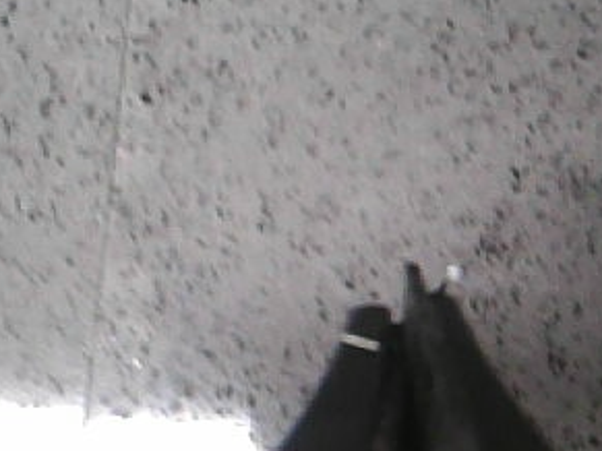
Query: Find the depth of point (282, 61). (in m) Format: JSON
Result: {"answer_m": 0.223}
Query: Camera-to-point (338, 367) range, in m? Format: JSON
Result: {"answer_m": 0.099}
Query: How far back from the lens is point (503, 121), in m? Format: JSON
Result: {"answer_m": 0.214}
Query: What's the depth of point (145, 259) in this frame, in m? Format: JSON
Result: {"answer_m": 0.225}
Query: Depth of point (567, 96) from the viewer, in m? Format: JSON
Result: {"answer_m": 0.212}
